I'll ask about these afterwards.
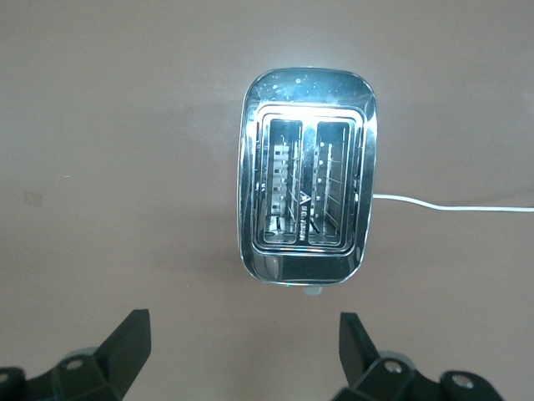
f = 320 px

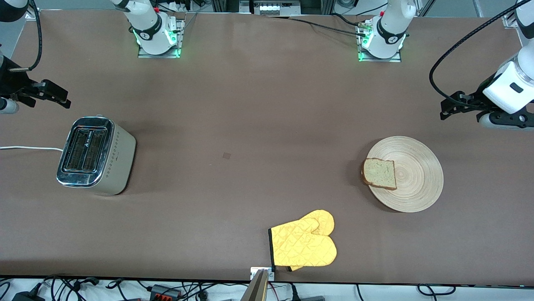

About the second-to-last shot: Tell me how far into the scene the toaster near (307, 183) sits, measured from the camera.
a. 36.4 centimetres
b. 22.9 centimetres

a. 36.4 centimetres

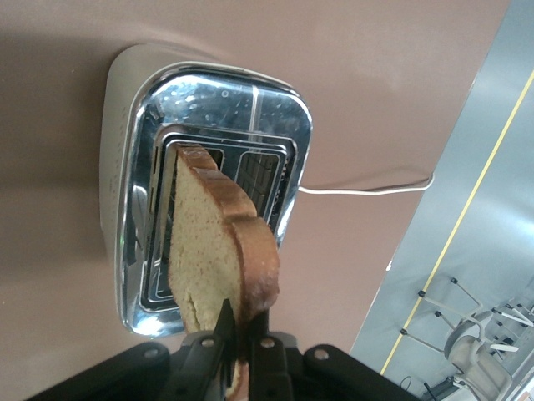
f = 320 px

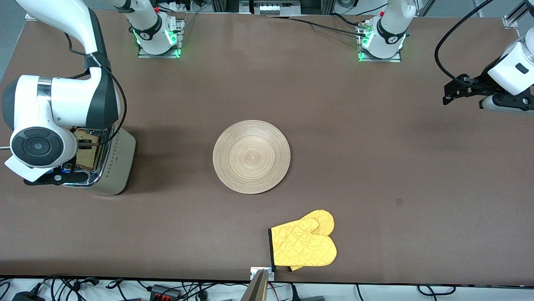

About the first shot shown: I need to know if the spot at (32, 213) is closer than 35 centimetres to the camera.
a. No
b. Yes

a. No

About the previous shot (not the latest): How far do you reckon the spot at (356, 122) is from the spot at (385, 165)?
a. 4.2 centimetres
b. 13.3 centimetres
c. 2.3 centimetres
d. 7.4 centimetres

b. 13.3 centimetres

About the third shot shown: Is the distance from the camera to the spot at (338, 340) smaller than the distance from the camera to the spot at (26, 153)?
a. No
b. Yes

a. No

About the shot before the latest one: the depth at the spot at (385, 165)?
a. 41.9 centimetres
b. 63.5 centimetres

b. 63.5 centimetres

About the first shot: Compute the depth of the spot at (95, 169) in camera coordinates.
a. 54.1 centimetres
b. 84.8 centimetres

a. 54.1 centimetres

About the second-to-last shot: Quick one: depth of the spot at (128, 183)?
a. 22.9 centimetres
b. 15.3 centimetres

a. 22.9 centimetres

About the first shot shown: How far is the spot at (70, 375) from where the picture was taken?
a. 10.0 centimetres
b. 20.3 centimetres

a. 10.0 centimetres

